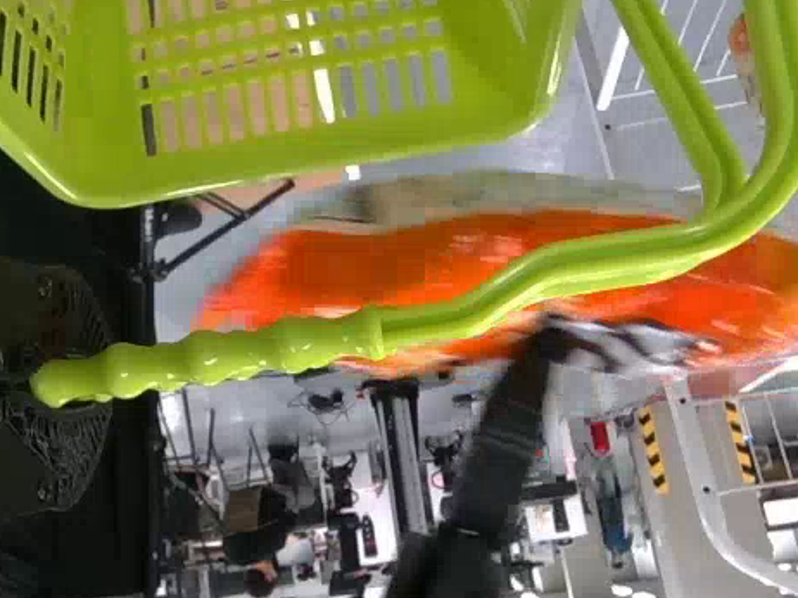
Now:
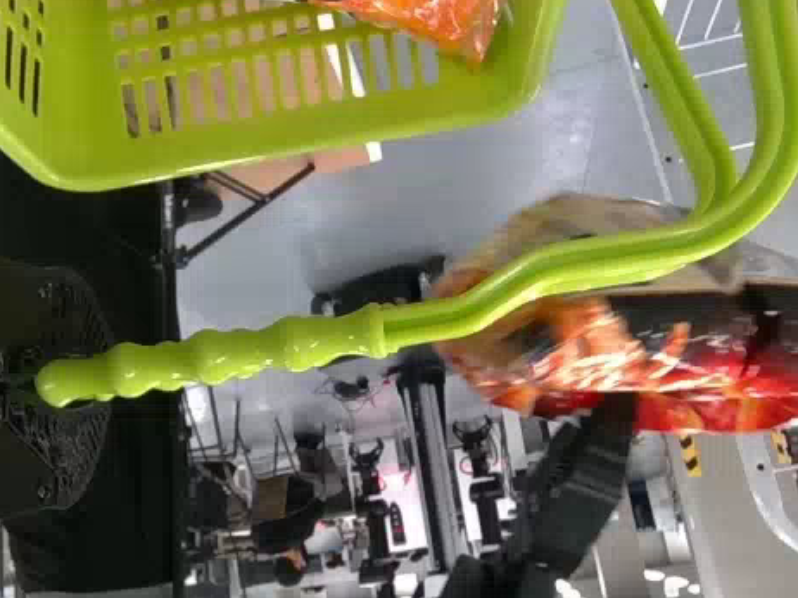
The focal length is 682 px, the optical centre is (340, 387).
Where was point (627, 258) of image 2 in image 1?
moved
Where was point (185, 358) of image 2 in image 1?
moved
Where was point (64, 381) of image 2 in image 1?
moved
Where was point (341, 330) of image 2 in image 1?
moved
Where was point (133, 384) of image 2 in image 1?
moved
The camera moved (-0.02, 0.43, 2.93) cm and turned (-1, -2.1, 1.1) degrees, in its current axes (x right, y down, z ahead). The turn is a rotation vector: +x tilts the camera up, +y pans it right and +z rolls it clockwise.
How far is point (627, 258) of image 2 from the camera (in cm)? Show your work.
In image 1: it moved, so can't triangulate
Estimated depth ~ 15.6 cm
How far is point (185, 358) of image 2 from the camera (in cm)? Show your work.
In image 1: it moved, so can't triangulate
Estimated depth ~ 16.4 cm
